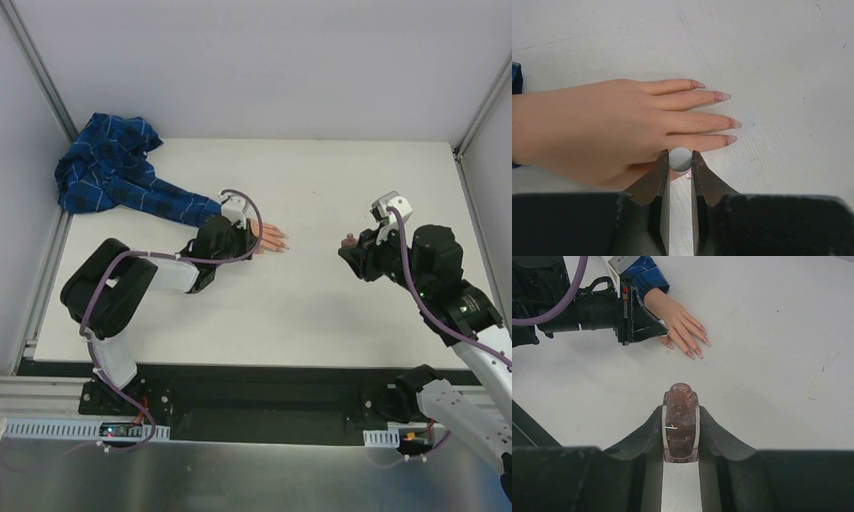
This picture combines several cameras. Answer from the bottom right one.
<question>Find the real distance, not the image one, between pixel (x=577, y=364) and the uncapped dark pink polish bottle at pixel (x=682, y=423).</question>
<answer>43.3 centimetres</answer>
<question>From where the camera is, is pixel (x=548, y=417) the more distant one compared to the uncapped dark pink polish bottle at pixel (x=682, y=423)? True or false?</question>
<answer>true</answer>
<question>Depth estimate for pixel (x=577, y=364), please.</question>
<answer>46.6 centimetres</answer>
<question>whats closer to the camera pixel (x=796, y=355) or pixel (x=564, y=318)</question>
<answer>pixel (x=564, y=318)</answer>
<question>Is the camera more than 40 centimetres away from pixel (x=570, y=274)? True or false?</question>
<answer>true</answer>
